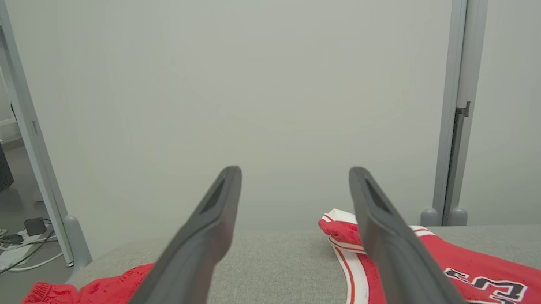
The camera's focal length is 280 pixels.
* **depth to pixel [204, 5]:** 24 in.
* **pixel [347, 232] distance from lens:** 13 in.
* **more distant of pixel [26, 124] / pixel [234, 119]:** Pixel [26, 124].
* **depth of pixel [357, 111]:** 24 in.
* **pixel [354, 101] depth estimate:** 24 in.
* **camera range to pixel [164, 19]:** 25 in.
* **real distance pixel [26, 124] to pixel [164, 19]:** 20 in.
